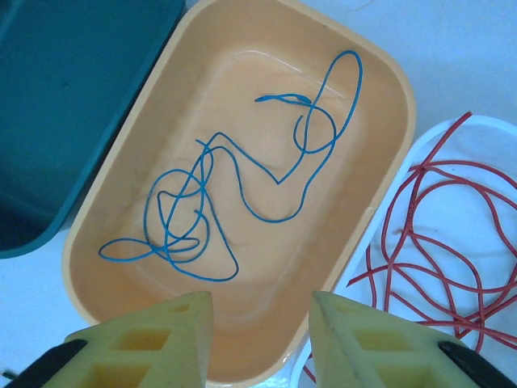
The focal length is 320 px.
am I lined up on the shallow orange dish located at (x=234, y=52) to within 3 cm
Options: Yes | No
No
Using the camera on the wrist, should the hand be nudged up or down to point right at the teal bin located at (x=77, y=58)?
Options: down | up
up
How far ahead, along the approach direction, is the teal bin located at (x=77, y=58) from the gripper fingers?
Options: 21.0 cm | 33.0 cm
21.0 cm
How far laterally do the gripper fingers have to travel to be aligned with the teal bin located at (x=77, y=58)?
Options: 15.0 cm left | 15.0 cm right
15.0 cm left
